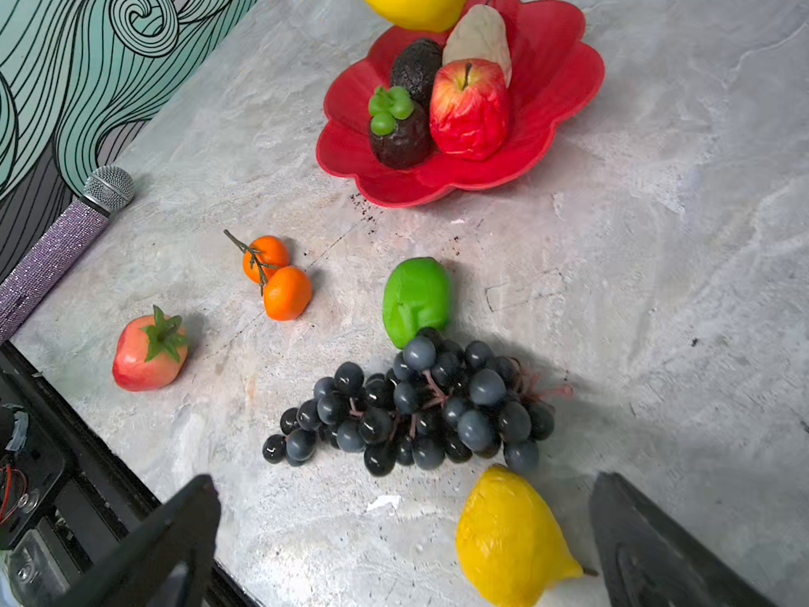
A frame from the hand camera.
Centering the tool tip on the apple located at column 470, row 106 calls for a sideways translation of 5.6 cm right.
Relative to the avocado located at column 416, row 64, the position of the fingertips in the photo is lower.
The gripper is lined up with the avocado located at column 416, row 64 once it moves 1.6 cm right and 8.4 cm up.
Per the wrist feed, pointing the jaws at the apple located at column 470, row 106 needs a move up.
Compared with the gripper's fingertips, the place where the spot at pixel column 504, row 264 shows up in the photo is higher.
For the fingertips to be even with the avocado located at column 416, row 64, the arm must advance 34.8 cm.
